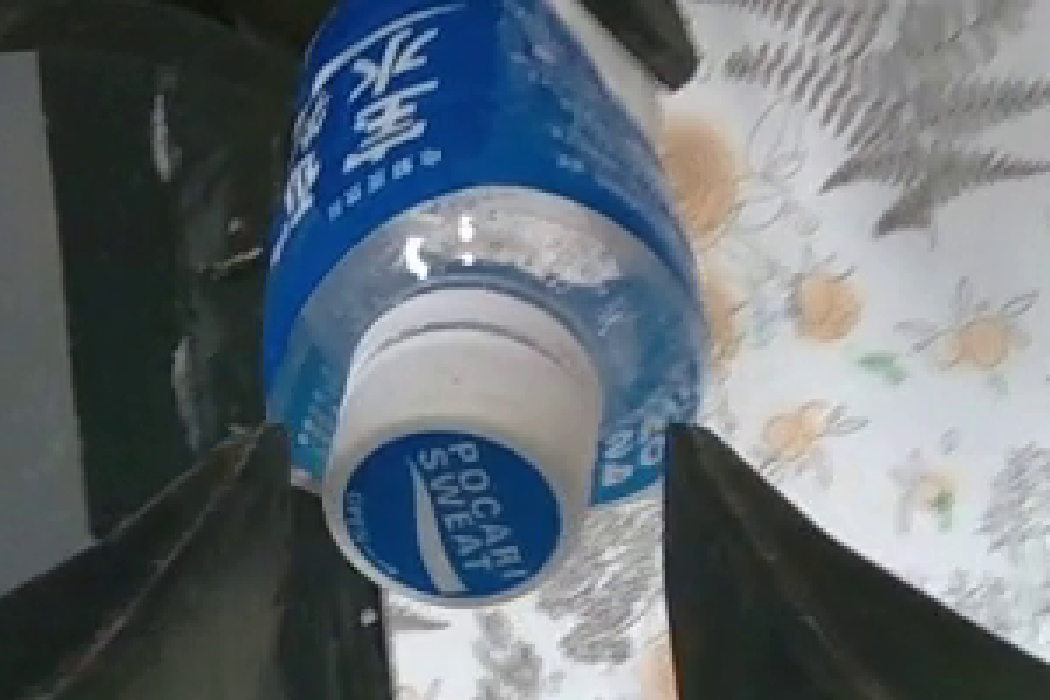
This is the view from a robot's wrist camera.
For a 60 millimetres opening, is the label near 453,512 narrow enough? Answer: yes
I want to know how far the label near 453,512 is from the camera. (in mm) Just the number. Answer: 150
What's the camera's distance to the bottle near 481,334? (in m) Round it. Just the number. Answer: 0.16
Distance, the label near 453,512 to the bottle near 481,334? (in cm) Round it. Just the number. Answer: 2
